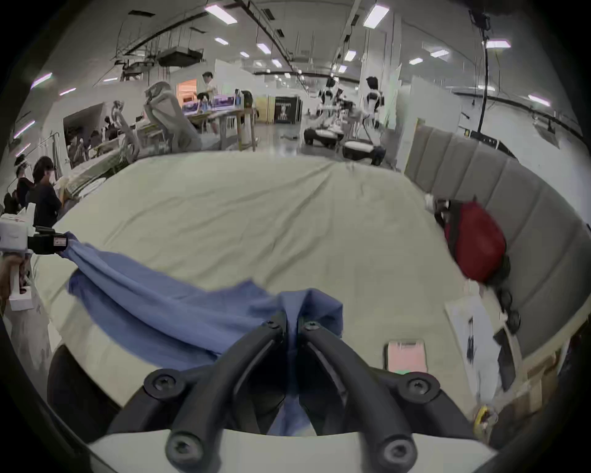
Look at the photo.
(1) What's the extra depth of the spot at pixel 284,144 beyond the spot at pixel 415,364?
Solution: 319.4 centimetres
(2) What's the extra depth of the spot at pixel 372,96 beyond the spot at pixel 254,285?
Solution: 163.8 centimetres
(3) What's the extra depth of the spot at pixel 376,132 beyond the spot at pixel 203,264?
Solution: 207.0 centimetres
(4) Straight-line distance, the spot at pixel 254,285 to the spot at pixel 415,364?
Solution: 29.7 centimetres
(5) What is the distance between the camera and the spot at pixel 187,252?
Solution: 32.2 centimetres
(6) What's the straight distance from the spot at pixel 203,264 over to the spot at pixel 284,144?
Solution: 366.1 centimetres
